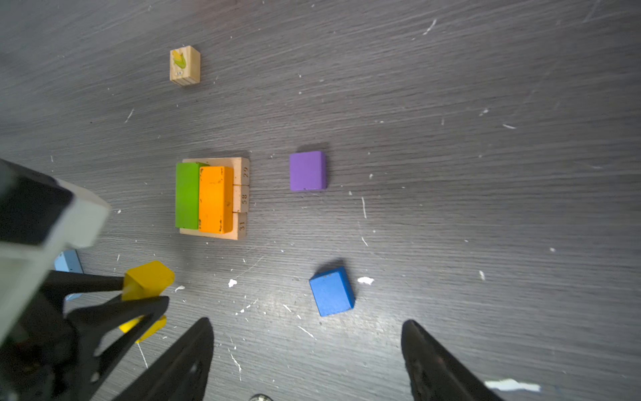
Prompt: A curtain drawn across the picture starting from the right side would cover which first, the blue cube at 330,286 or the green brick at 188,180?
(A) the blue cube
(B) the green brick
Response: (A)

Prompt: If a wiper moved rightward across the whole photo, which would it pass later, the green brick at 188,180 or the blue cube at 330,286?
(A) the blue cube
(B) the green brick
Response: (A)

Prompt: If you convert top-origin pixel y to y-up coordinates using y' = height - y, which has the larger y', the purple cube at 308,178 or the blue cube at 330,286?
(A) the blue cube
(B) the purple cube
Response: (B)

